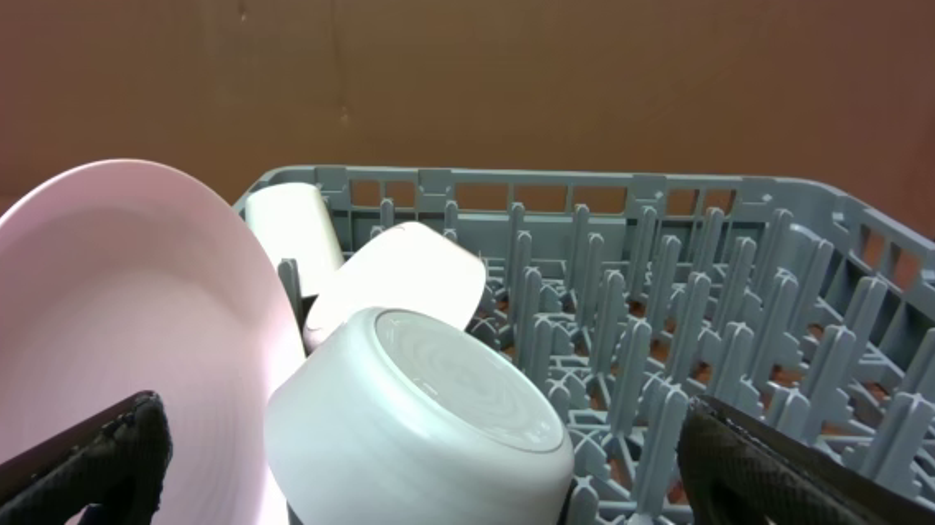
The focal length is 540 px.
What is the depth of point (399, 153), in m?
0.62
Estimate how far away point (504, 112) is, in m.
0.58
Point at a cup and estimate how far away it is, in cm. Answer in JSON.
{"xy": [417, 436], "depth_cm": 15.8}
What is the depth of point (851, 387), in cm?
34.4
